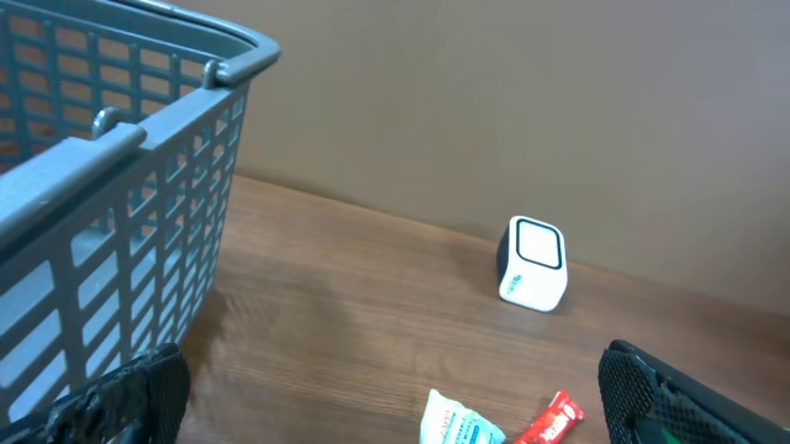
need to line the fingers up with the basket at 127,72, which way, left or right? Format: JSON -> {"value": "left"}
need to line the fingers up with the colourful snack bag at 563,413, which way, left or right? Format: JSON -> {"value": "right"}
In the picture from the camera on the wrist, what's the up/down difference between the basket at 127,72 and the gripper's direction line? (Unit: mm) Format: JSON Positive means up. -> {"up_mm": 37}
Forward gap along the tool axis between gripper tips and the colourful snack bag at 563,413? (Unit: mm) Format: JSON -> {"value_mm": 219}
Which one, up or down in the camera frame, makes the tool point straight at the colourful snack bag at 563,413? Format: JSON -> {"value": "down"}
